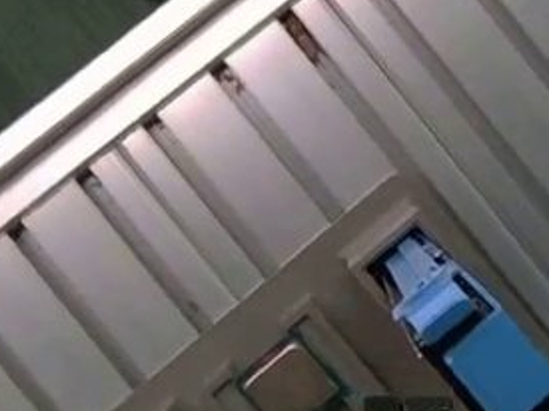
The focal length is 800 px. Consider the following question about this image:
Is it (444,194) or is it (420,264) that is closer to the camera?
(420,264)

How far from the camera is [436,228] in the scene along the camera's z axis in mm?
329

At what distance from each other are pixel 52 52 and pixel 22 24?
6.2 centimetres

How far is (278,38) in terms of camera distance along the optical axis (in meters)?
0.368

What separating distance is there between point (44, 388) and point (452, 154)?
21.8cm

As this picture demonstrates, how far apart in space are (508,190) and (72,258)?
0.206m

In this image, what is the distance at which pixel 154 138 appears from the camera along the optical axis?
0.378 m

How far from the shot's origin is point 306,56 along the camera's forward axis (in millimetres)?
371

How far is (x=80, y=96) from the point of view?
37.4 cm

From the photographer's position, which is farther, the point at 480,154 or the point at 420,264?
the point at 480,154

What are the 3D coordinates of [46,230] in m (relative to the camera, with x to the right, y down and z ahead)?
(-0.105, 0.011, 0.382)

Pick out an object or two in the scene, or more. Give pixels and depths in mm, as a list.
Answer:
- grey fixture tray [320,278]: 365 mm

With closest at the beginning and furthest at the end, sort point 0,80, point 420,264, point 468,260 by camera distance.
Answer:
point 420,264, point 468,260, point 0,80

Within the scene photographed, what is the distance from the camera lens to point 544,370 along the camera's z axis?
0.696ft

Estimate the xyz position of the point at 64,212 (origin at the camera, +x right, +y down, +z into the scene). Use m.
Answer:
(-0.096, 0.002, 0.381)

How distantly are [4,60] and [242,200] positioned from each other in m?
0.957

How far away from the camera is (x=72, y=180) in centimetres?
37.9

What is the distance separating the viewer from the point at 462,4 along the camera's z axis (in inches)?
14.27
